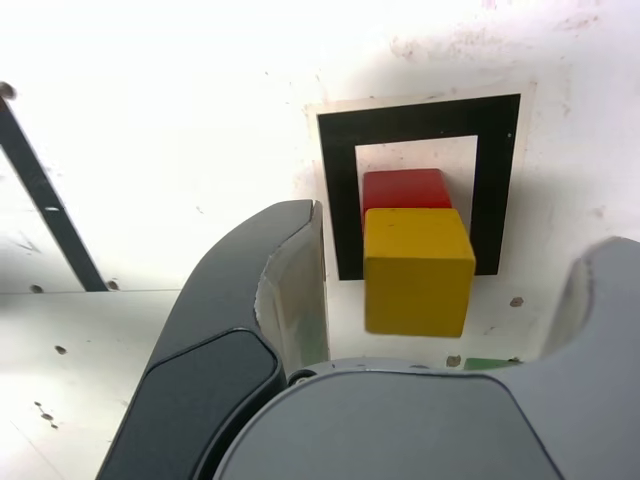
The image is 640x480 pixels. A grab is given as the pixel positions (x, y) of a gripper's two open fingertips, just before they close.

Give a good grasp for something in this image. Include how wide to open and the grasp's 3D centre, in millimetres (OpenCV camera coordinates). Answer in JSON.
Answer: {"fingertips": [[339, 255], [481, 256]], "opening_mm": 62, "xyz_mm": [41, 7, 175]}

